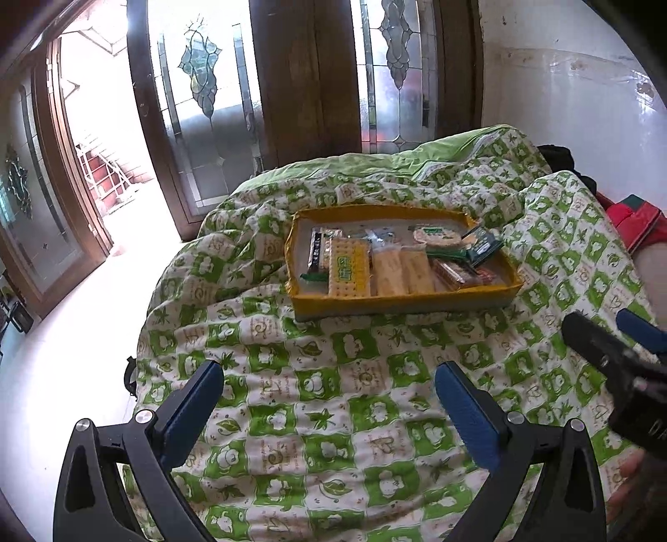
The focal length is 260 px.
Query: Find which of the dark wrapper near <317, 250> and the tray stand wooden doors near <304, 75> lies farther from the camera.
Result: the tray stand wooden doors
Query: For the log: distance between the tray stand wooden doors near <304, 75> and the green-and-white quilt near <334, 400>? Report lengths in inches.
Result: ~43.6 in
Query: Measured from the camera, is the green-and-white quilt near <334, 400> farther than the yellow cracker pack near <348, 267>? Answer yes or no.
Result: no
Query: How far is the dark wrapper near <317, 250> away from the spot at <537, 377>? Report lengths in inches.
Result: ~12.7 in
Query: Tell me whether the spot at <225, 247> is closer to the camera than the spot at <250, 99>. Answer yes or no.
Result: yes
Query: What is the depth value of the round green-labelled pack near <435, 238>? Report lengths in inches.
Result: ~13.4 in
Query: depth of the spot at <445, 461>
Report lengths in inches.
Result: ~6.7 in
